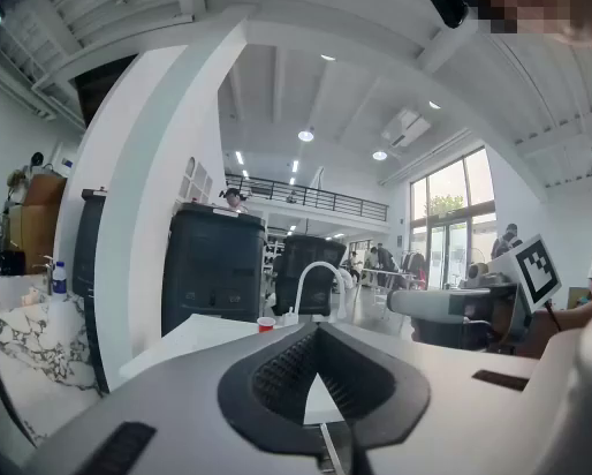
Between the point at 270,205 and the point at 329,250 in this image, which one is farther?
the point at 270,205

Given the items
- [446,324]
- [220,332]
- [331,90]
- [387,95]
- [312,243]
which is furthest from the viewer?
[331,90]

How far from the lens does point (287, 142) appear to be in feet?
18.968

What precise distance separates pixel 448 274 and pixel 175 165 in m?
5.812

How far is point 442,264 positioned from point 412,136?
3.992 meters

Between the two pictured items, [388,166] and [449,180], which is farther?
[388,166]

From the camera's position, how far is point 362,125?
466.9 cm

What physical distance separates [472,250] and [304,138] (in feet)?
19.363

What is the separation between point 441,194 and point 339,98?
4.271 m

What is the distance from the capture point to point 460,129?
2948 mm

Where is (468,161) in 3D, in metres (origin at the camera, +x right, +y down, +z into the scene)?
(4.762, -2.138, 3.269)

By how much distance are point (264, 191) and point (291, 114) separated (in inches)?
110.86

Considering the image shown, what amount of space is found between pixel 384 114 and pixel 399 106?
1.686 ft

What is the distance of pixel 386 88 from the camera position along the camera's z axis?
333.5cm

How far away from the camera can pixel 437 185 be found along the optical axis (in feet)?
14.439

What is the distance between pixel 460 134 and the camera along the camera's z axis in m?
2.976

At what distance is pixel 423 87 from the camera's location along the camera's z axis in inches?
110.61

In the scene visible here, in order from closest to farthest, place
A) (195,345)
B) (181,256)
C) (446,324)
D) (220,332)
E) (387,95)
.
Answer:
(446,324) < (195,345) < (220,332) < (181,256) < (387,95)

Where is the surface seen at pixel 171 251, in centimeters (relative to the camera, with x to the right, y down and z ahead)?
(-66.5, 7.7, 83.1)

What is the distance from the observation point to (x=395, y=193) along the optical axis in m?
5.982

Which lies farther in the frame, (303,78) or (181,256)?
(303,78)

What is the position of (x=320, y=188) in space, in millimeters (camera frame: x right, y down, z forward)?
(893, -1808, 6187)

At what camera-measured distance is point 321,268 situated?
4.292 ft
